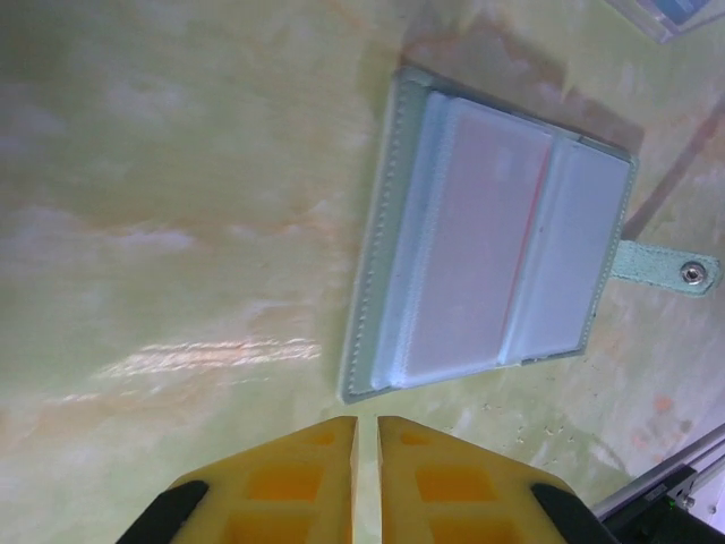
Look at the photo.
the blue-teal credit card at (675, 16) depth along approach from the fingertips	15.3 centimeters.
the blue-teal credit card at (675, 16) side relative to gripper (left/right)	Right.
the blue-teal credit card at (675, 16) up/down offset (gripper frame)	7.6 centimeters up.
